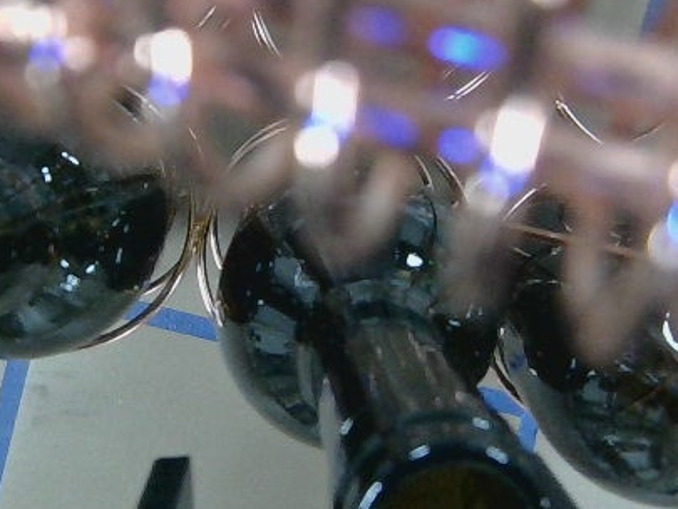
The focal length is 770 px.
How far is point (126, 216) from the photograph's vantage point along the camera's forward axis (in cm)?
18.4

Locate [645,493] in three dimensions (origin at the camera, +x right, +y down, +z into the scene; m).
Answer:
(0.076, 0.059, 0.202)

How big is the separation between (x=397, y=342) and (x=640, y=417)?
0.256 feet

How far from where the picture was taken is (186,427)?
1.191 feet

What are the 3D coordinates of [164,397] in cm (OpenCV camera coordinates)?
(-8.1, 6.6, 36.0)

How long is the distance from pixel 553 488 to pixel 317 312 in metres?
0.07

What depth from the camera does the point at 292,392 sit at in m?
0.19

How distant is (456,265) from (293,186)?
51mm

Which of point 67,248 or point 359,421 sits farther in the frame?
point 67,248

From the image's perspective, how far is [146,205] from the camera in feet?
0.63

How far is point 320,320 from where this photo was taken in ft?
0.56

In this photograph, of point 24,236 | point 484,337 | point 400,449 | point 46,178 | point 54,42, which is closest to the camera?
point 400,449

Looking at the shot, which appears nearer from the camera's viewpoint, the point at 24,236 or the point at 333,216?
the point at 24,236

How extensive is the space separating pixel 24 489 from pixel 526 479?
1.022 ft

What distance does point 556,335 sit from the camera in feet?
0.69

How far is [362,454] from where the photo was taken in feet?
0.39

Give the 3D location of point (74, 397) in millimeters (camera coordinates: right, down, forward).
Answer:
(-122, 66, 356)

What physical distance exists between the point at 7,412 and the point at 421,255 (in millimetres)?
253

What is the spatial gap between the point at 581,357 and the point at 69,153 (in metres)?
0.14

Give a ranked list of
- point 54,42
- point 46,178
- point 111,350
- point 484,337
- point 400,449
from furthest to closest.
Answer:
1. point 111,350
2. point 54,42
3. point 484,337
4. point 46,178
5. point 400,449

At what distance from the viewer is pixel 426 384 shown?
0.13 m

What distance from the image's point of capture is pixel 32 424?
357 mm
